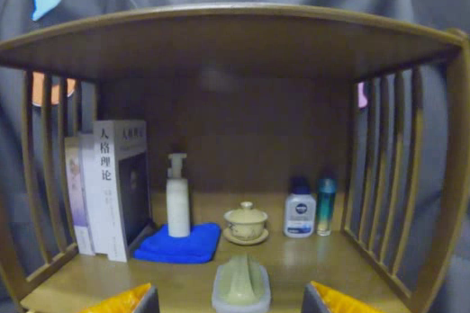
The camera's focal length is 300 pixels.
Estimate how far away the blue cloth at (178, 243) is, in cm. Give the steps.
True span ~ 13.7 cm
Edges: (141, 243), (217, 243)
Span in the image = 217 - 141 = 76 px
Depth = focal length * true span / span in the image = 300 * 13.7 / 76 = 54.1 cm
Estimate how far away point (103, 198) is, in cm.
44.5
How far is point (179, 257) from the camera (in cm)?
47.6
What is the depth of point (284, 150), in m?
0.59
